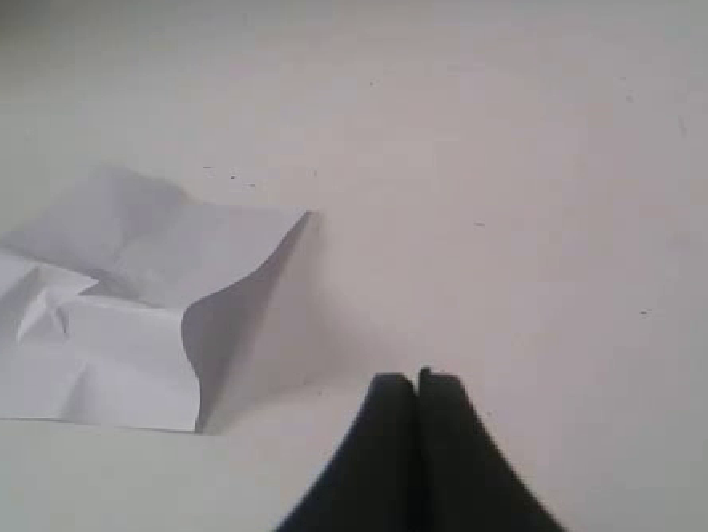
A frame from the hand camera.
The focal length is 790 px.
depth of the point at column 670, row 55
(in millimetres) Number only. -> 424
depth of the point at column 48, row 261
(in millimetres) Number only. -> 321
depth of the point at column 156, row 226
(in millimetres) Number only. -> 354
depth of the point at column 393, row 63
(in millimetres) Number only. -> 443
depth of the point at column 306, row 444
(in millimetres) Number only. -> 277
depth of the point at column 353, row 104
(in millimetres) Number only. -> 416
